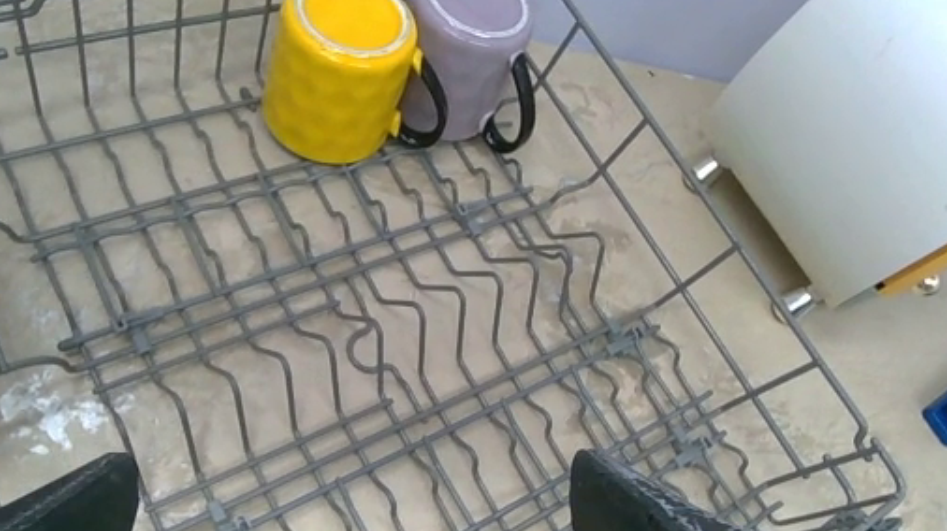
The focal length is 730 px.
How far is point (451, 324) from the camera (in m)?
0.47
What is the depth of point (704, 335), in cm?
53.1
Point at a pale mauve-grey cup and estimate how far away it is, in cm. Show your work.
Pixel: (468, 10)
Opposite edges: (432, 66), (528, 42)
Size in pixels = sqrt((528 - 432)**2 + (66 - 42)**2) = 99 px
Actual size ~ 6.3 cm
Distance = focal length * actual size / size in pixels = 730 * 6.3 / 99 = 46.5 cm
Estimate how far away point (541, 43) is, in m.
0.61
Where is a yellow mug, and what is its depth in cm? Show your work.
Pixel: (343, 53)
Opposite edges: (266, 82), (418, 49)
Size in pixels = sqrt((418 - 266)**2 + (82 - 49)**2) = 156 px
Actual size ~ 9.6 cm
Distance = focal length * actual size / size in pixels = 730 * 9.6 / 156 = 44.9 cm
